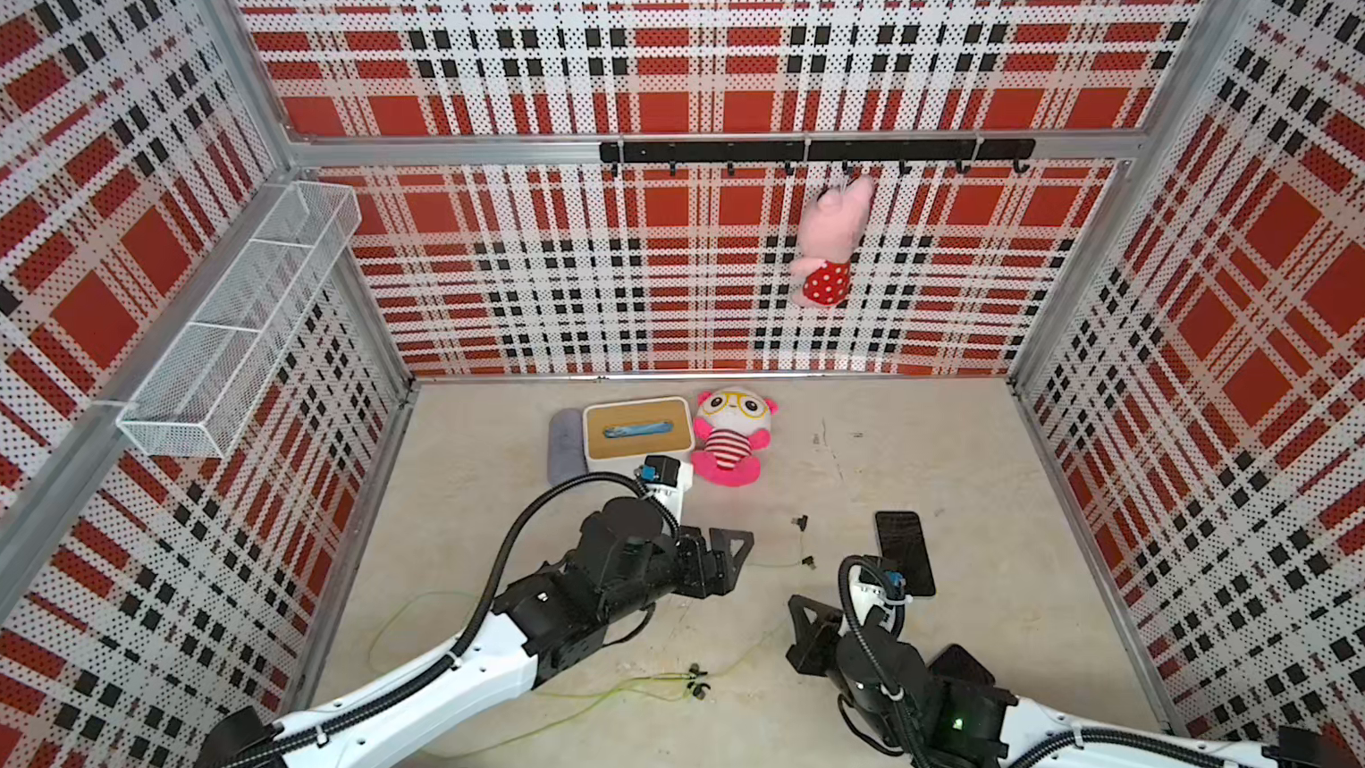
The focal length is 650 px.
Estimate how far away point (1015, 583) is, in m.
0.968
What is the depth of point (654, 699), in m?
0.862
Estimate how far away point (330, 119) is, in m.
0.892
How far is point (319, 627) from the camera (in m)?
0.978
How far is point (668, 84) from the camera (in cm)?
86.1
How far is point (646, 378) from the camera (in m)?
1.306
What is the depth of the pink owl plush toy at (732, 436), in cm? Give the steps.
Real size ~ 12.3 cm
Edges: (695, 433), (770, 439)
Apparent size = sqrt((770 - 695)**2 + (439 - 433)**2) = 75 px
Depth = focal length * real size / apparent size = 650 * 12.3 / 75 = 106.6 cm
